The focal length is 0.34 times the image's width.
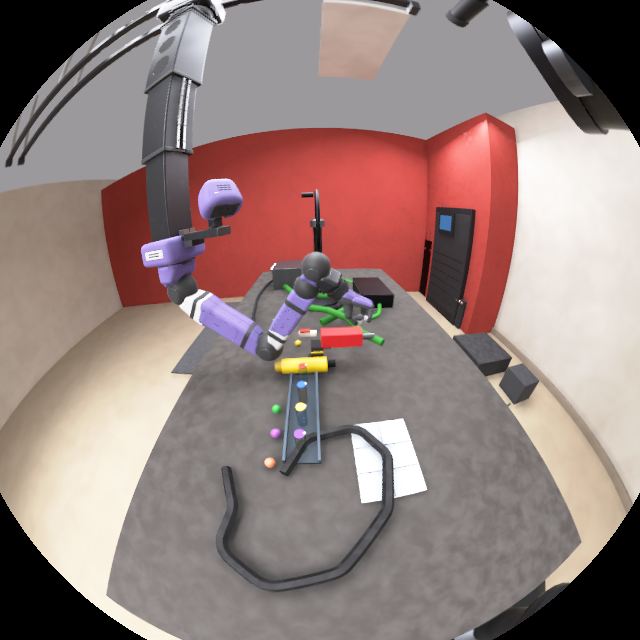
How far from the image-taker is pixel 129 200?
8.345 feet

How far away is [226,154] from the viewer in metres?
2.465

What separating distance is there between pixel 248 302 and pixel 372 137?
312.4 cm

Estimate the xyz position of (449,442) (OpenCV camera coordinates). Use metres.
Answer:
(0.341, 0.323, 0.444)

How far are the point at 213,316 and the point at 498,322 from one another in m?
3.074

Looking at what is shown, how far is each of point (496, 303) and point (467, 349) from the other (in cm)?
100.0

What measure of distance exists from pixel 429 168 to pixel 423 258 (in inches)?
60.90

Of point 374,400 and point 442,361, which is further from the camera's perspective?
point 442,361

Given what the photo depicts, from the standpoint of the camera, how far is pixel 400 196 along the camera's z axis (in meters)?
2.880

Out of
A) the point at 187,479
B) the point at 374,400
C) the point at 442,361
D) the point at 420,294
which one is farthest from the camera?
the point at 420,294

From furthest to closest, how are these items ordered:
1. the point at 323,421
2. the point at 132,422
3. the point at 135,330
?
the point at 135,330, the point at 132,422, the point at 323,421

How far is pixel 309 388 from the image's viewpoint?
657mm

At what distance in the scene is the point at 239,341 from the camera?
0.679m

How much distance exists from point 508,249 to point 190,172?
15.120ft

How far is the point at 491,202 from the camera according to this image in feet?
5.139

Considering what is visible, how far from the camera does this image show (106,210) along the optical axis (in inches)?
99.07

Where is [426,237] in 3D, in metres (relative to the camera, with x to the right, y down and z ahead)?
(1.751, -1.357, 3.139)

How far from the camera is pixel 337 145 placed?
250.6cm

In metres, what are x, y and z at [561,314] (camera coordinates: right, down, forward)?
(2.333, -0.053, 1.182)

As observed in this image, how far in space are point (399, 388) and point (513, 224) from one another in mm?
2579

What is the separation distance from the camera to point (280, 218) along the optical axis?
3.019 meters

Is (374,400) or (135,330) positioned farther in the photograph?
(135,330)

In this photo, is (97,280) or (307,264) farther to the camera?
(97,280)
